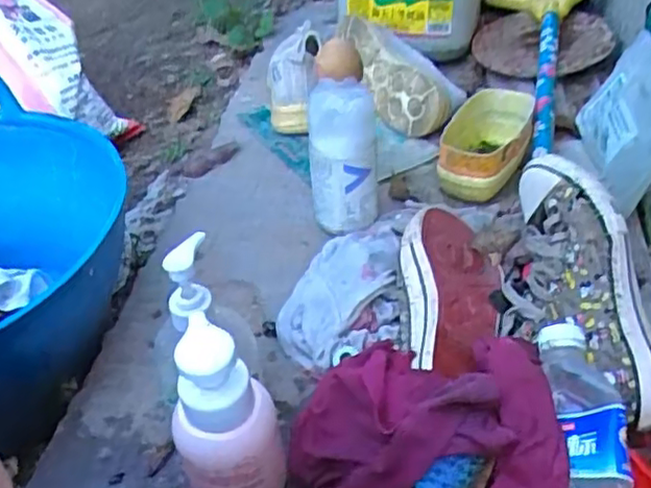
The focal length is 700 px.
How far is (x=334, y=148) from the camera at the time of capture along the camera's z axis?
662mm

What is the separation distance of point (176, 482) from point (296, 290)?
7.50 inches

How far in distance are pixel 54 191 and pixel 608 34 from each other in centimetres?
75.5

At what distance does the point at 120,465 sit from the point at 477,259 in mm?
351

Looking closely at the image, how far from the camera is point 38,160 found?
74.4cm

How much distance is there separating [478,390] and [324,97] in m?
0.302

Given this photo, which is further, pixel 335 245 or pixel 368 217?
pixel 368 217

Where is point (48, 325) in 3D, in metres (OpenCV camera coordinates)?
(-0.210, 0.062, 0.528)

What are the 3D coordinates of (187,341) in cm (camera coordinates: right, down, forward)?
(-8.2, 5.8, 41.5)

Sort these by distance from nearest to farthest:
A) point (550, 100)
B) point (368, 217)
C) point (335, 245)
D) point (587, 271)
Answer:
point (587, 271)
point (335, 245)
point (368, 217)
point (550, 100)

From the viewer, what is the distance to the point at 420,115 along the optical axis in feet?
2.792

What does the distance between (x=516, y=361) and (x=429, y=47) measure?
0.623m

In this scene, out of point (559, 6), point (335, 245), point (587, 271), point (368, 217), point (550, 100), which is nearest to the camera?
point (587, 271)

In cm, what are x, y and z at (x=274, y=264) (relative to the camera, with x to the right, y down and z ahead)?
(-5.1, 2.0, 69.6)

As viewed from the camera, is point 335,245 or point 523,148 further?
point 523,148

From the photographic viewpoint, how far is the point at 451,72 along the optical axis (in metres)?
1.011

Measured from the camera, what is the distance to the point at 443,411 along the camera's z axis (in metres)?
0.463

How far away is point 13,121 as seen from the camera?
2.418ft

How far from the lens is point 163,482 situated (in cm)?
51.5

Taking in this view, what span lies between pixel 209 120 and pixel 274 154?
23.6 centimetres

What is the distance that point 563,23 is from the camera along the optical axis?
955mm

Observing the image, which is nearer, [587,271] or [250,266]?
[587,271]

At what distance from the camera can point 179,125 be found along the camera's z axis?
102.8 cm
